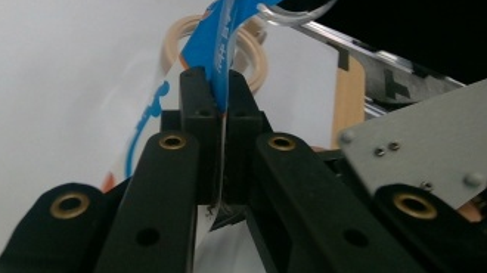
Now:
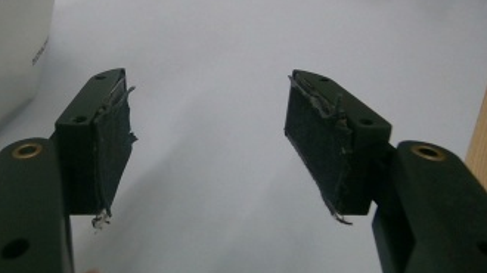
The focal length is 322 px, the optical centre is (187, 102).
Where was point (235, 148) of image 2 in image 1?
out of view
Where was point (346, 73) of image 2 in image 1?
out of view
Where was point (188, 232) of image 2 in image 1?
out of view
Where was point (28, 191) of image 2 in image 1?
on the gripper
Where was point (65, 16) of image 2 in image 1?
out of view
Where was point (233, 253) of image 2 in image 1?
out of view
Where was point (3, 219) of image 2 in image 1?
on the gripper
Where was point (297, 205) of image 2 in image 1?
out of view
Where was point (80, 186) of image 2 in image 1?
on the gripper
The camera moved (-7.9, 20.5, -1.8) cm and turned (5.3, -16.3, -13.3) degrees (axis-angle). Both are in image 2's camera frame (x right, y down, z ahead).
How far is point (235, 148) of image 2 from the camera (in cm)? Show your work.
Match in image 1: out of view, so can't triangulate
Estimated depth ≈ 15.5 cm
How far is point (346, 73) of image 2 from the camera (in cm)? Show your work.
Match in image 1: out of view, so can't triangulate
Estimated depth ≈ 20.2 cm
